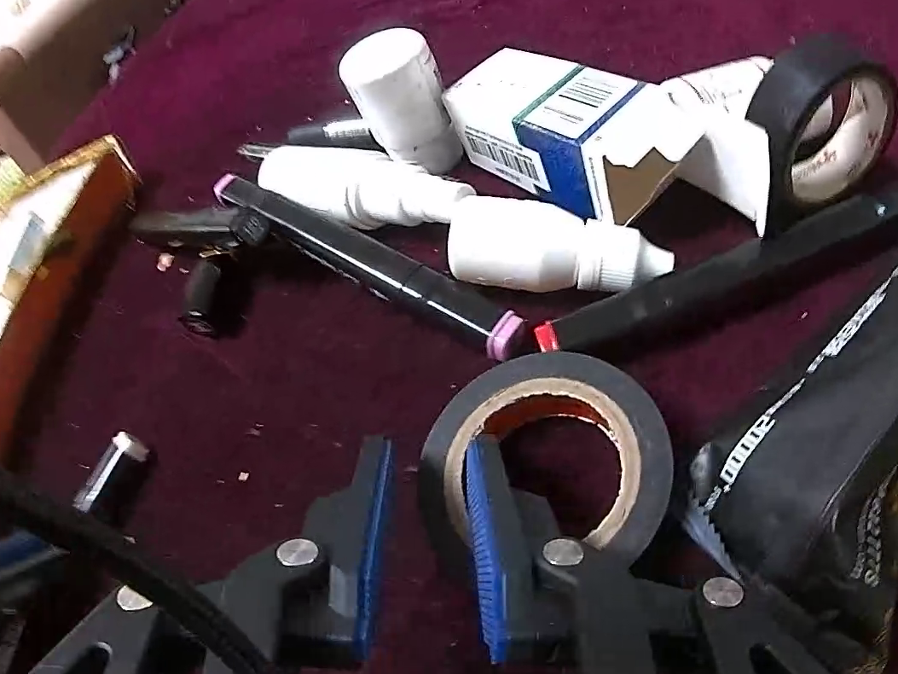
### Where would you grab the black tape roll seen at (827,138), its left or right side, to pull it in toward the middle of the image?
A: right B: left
B

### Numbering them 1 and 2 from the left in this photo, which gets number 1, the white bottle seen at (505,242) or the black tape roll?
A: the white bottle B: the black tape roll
A

